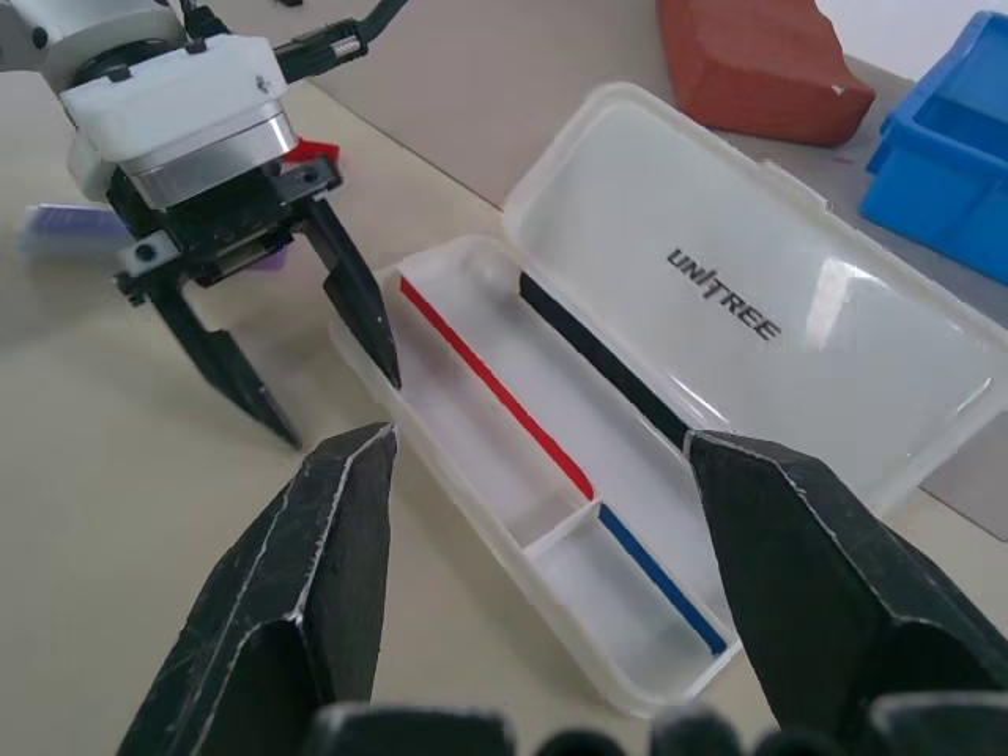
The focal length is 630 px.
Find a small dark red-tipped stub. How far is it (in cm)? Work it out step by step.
Location: (758, 70)
Opposite edges: (670, 73), (851, 73)
Span in the image = 851 - 670 = 181 px
Real span ≈ 11.6 cm
Depth = focal length * real span / span in the image = 630 * 11.6 / 181 = 40.4 cm
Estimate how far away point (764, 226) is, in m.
0.22
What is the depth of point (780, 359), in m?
0.22
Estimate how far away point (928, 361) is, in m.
0.20
